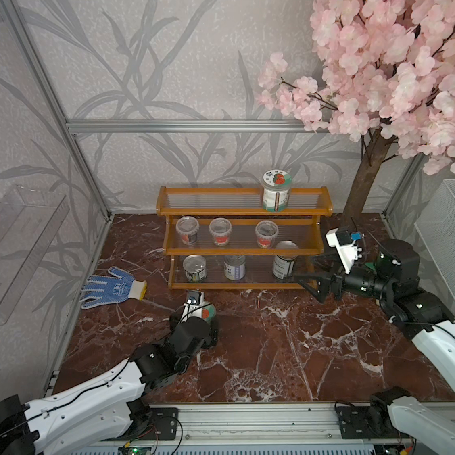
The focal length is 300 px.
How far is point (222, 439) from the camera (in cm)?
74.0
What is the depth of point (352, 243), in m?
0.598
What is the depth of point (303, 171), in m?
1.138
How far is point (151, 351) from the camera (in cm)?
60.0
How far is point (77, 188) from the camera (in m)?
1.078
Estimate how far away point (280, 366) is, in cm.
84.6
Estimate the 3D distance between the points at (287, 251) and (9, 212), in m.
0.764
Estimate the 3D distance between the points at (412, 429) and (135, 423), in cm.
56.3
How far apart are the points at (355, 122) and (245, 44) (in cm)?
39.0
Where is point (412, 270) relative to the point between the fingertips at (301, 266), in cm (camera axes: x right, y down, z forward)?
16.3, -0.8, -15.6
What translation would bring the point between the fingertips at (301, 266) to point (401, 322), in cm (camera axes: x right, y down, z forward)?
13.3, 8.0, -17.1
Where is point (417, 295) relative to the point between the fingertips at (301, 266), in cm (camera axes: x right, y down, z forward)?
18.1, 3.8, -14.0
